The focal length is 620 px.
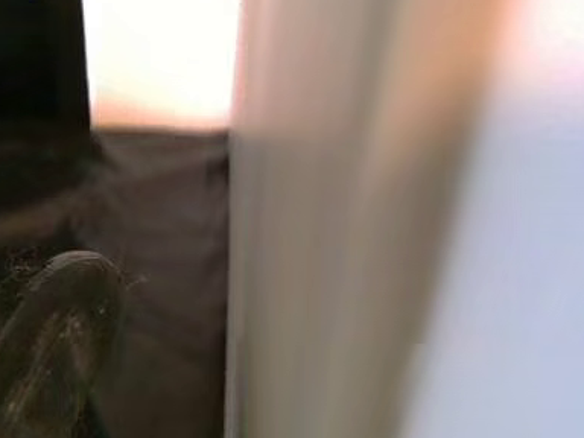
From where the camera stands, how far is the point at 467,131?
1.85 inches

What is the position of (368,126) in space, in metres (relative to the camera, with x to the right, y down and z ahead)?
(0.008, -0.010, 0.064)

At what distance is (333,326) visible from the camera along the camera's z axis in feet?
0.219

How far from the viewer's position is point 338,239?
0.240 feet

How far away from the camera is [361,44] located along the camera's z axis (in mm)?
69

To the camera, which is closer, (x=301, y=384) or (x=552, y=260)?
(x=552, y=260)

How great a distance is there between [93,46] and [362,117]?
528mm

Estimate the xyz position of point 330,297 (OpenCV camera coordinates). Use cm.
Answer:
(0.4, 0.9, 7.2)

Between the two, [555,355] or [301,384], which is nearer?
[555,355]

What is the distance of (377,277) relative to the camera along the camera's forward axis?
5.8cm

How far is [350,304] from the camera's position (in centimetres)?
6.2

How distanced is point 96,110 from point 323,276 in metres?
0.518

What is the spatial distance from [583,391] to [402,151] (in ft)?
0.080

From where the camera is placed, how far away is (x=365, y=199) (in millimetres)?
61

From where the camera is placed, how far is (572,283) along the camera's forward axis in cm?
4.9

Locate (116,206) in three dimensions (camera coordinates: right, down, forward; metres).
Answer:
(-0.118, -0.009, 0.406)

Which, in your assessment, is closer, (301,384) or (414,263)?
(414,263)

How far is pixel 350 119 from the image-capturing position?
0.071m

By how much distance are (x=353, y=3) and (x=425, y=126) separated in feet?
0.097

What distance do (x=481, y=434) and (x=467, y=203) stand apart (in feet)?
0.071
